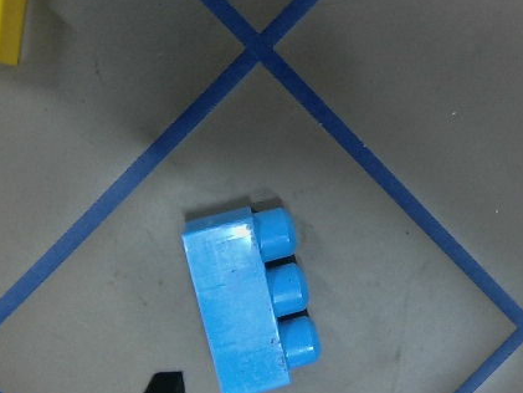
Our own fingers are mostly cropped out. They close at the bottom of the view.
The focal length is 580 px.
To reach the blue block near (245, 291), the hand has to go left.
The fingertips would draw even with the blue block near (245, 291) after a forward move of 134mm.
